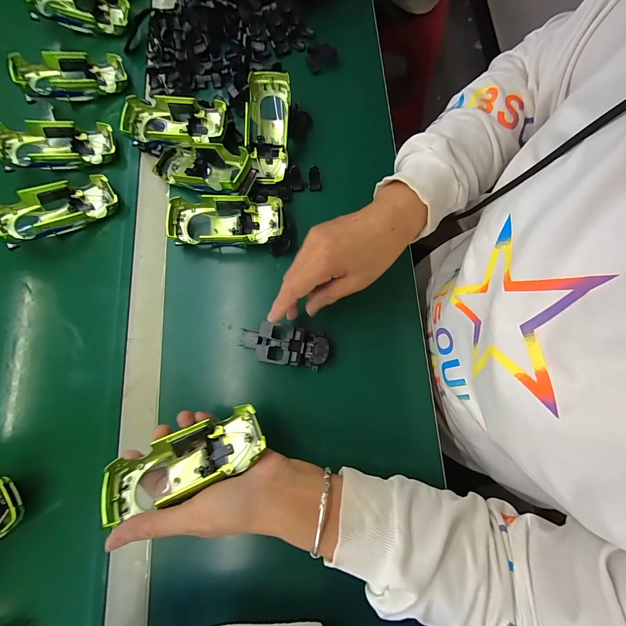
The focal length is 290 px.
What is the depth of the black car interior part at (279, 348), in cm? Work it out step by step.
Edges: (240, 337), (329, 352)
Real size ≈ 10.1 cm
Size in the image = √((329 - 240)² + (352 - 337)²) = 90 px
Distance = focal length × real size / size in the image = 290 × 10.1 / 90 = 32.5 cm
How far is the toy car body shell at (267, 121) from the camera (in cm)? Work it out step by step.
Edges: (269, 71), (264, 184)
Real size ≈ 14.6 cm
Size in the image = √((269 - 264)² + (184 - 71)²) = 113 px
Distance = focal length × real size / size in the image = 290 × 14.6 / 113 = 37.5 cm
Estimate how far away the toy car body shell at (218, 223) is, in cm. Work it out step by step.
Edges: (166, 220), (284, 220)
Real size ≈ 14.0 cm
Size in the image = 284 - 166 = 118 px
Distance = focal length × real size / size in the image = 290 × 14.0 / 118 = 34.4 cm
